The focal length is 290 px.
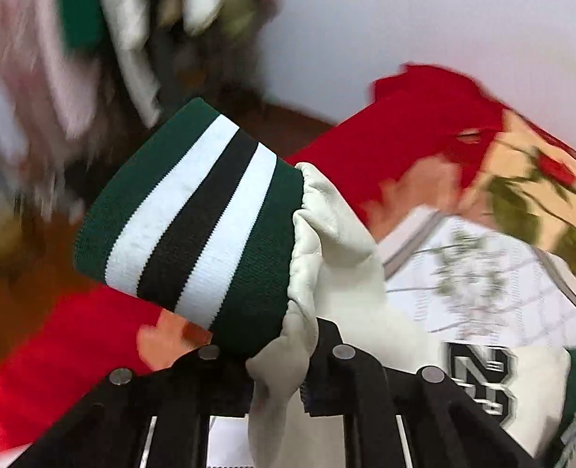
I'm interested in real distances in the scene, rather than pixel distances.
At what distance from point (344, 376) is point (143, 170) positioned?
0.251ft

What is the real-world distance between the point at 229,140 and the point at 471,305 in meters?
0.314

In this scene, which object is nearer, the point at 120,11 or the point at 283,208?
the point at 283,208

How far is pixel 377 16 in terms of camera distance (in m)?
0.796

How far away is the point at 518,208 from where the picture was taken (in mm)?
368

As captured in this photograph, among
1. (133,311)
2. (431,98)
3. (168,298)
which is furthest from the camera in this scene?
(431,98)

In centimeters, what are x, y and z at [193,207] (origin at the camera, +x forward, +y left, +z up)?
(7.5, 2.5, 0.7)

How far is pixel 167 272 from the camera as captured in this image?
6.6cm

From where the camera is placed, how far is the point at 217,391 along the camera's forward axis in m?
0.065

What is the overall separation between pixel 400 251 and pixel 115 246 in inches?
12.29

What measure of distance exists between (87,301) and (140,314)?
8.0cm

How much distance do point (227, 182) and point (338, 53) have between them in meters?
1.193

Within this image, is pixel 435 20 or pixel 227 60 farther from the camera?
pixel 227 60

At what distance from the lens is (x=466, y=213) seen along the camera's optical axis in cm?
35.6

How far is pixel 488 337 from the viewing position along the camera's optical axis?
9.82 inches

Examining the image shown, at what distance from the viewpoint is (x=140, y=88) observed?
2.670 ft

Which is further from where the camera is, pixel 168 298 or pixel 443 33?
pixel 443 33

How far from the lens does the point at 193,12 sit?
2.267 feet

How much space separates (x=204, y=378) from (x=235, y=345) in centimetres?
1.4

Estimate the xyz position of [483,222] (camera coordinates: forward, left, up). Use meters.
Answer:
(0.349, -0.278, 0.012)

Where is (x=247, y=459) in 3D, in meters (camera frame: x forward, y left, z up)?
(0.184, 0.030, -0.184)

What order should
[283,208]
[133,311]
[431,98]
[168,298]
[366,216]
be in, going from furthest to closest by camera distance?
[431,98] > [366,216] > [133,311] > [283,208] > [168,298]

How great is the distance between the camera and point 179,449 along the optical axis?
0.042m
